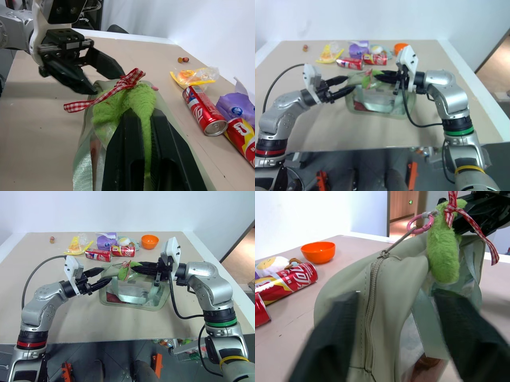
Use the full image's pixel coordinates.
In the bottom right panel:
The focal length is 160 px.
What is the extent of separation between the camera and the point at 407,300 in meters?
0.09

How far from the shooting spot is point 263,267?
36.4 cm

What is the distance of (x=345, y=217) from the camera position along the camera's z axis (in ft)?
2.85

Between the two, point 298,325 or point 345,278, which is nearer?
point 345,278

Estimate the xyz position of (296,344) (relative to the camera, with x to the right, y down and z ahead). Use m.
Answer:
(-0.136, 0.094, 0.248)

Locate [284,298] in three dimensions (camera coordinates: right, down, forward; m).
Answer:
(-0.221, 0.028, 0.352)

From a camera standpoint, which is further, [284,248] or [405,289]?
[284,248]

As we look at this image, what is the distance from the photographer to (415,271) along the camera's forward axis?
0.10 metres

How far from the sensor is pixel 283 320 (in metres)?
0.29

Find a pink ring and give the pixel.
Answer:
(416, 224)

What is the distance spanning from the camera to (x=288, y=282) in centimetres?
34.2

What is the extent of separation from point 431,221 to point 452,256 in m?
0.03

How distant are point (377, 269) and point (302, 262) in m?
0.37

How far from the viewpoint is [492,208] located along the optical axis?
0.15 m

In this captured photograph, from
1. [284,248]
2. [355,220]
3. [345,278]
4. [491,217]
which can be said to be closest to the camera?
[345,278]

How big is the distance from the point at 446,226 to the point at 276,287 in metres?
0.35

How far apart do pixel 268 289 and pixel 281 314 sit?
0.06 metres

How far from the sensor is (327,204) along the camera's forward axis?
75.6 centimetres
